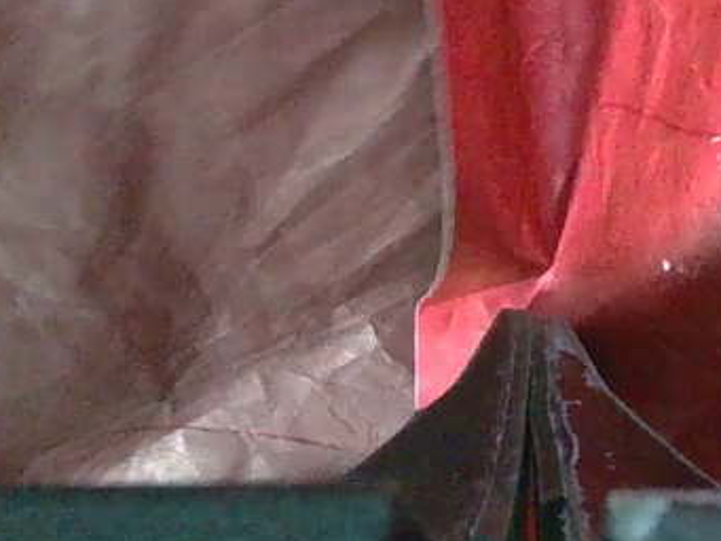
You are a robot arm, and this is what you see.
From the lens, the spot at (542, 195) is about 14.2 centimetres away.
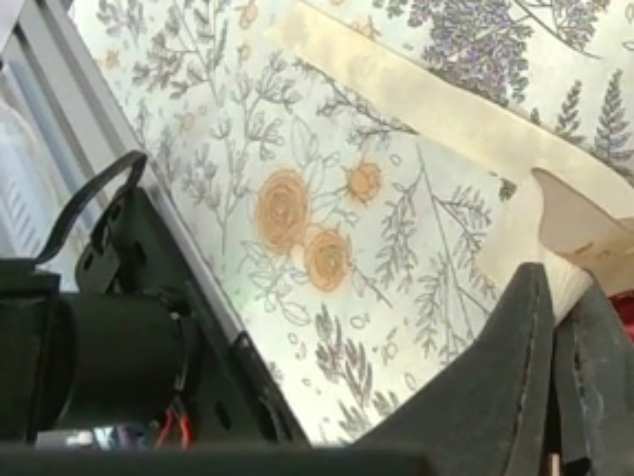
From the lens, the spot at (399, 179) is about 40.3 centimetres away.
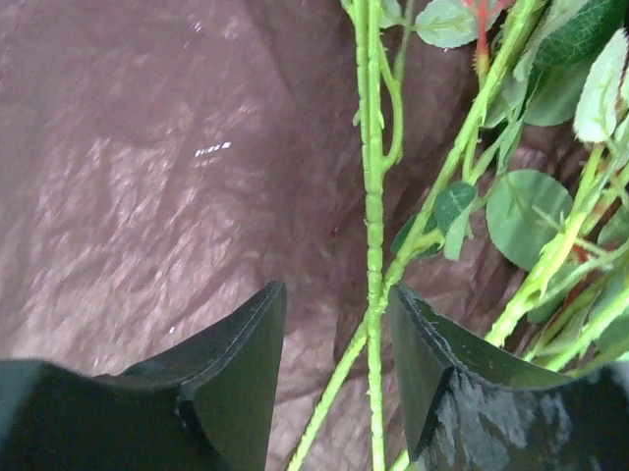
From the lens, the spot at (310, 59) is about 15.8 centimetres away.
